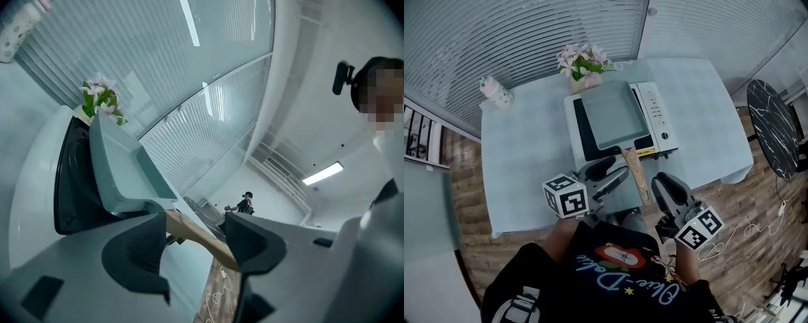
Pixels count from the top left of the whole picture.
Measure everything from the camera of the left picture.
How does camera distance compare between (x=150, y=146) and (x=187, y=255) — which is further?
(x=150, y=146)

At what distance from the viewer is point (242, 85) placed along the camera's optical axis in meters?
0.812

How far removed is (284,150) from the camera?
281.4cm

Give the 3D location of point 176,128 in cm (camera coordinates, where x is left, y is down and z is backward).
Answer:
(15.9, -20.7, -65.1)

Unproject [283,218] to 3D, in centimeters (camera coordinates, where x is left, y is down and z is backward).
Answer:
(-265.6, 185.6, -280.5)

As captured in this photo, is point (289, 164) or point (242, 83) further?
point (289, 164)

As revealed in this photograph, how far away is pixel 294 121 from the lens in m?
1.943

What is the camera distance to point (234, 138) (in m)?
1.512

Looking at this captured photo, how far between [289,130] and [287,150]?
2.384 feet

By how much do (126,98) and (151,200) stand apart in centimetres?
44.7

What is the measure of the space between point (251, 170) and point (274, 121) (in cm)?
179.3

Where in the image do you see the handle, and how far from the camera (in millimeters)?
(199, 237), 127 millimeters

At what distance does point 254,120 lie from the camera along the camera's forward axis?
5.429ft

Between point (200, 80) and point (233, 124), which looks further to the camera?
point (233, 124)

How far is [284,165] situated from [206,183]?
2.793m

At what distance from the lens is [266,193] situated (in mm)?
3237

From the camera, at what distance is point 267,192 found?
10.602ft

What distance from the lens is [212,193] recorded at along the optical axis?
10.502ft
